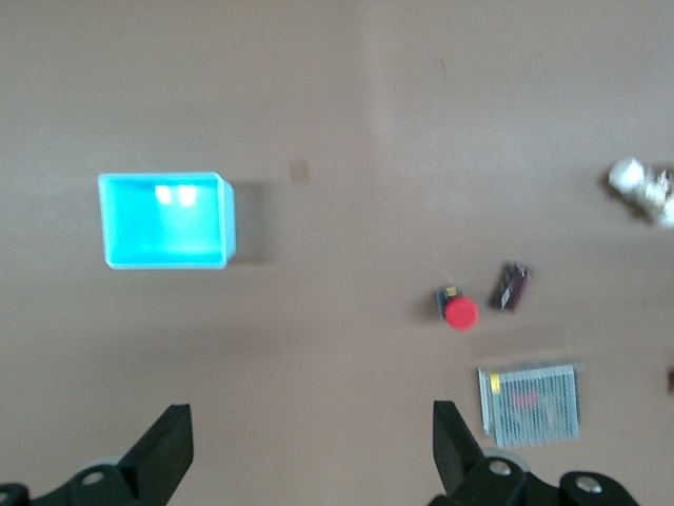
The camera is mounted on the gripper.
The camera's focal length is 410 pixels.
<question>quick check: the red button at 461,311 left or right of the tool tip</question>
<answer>right</answer>
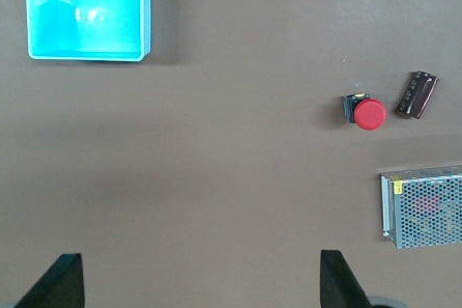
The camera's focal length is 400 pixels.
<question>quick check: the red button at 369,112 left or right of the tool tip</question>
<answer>right</answer>
